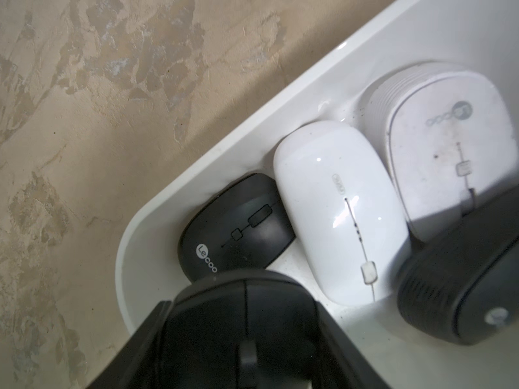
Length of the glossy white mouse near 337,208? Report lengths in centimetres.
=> About 10.1 cm
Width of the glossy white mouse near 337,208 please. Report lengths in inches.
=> About 2.2 in
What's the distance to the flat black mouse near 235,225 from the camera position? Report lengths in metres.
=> About 0.141 m
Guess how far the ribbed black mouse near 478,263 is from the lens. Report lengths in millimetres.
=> About 96 mm
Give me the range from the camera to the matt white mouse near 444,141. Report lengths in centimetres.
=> About 10.9 cm
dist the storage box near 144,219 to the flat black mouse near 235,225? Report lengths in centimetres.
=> About 5.4 cm
